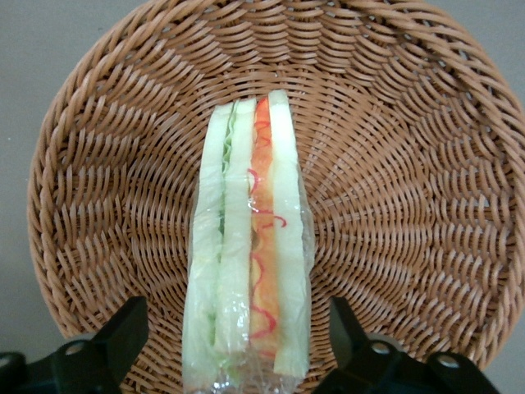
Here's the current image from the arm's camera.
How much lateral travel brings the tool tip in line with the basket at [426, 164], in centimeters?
Estimate: 12.1 centimeters to the right.
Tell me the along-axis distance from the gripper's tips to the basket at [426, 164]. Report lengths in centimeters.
5.9 centimeters from the fingertips.
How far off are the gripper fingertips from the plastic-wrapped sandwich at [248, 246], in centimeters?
Roughly 4.7 centimeters.
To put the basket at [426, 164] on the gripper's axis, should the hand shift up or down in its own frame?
Shift up.
